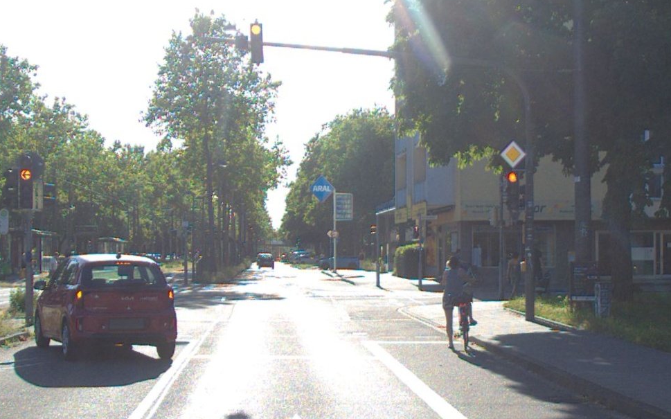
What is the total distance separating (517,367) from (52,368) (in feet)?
21.0

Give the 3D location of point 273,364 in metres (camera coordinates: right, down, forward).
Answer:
(-0.88, 2.11, 15.90)

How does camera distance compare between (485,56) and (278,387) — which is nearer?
(278,387)

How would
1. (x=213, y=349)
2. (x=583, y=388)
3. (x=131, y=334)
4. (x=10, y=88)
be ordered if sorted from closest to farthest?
(x=583, y=388), (x=131, y=334), (x=213, y=349), (x=10, y=88)

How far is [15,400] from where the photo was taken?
11774 mm

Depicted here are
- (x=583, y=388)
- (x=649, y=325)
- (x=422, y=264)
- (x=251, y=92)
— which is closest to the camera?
(x=583, y=388)

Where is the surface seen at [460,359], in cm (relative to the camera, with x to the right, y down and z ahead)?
(189, 216, 1674)

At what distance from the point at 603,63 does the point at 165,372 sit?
17.1 m

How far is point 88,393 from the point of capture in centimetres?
1244

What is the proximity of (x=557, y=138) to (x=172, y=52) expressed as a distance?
34.4 meters

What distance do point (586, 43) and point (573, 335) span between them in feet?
44.8

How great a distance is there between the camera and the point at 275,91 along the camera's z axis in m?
64.8

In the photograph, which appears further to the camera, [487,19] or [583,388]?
[487,19]

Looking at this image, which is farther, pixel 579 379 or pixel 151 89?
pixel 151 89

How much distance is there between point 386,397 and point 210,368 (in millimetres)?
3669

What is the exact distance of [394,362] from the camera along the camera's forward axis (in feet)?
53.8

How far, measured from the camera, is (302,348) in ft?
60.2

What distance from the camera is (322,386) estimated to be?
44.0 ft

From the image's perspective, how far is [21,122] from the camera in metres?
62.1

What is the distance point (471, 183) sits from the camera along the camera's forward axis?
54915 mm

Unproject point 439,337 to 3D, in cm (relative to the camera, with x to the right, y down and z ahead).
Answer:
(195, 230, 2095)

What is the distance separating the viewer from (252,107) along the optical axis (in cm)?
6406

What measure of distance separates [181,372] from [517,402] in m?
4.74
